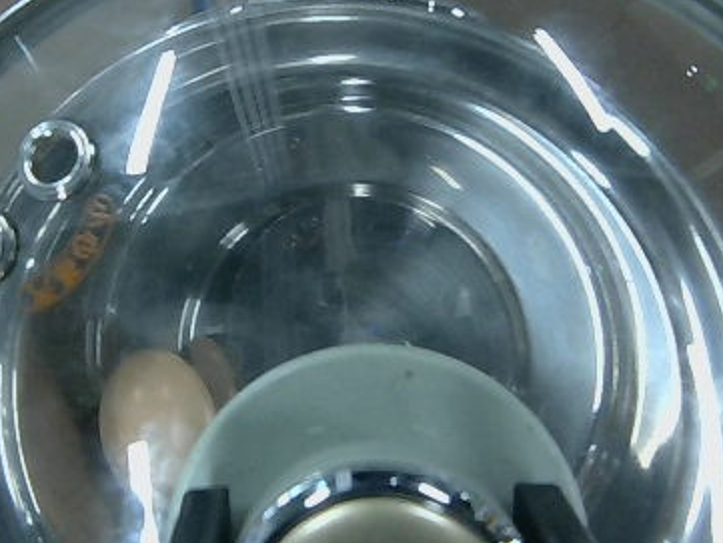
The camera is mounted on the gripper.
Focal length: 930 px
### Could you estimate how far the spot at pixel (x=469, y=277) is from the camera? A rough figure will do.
about 30 centimetres

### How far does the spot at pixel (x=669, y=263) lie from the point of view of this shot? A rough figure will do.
about 25 centimetres

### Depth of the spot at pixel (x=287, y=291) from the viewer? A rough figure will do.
about 29 centimetres

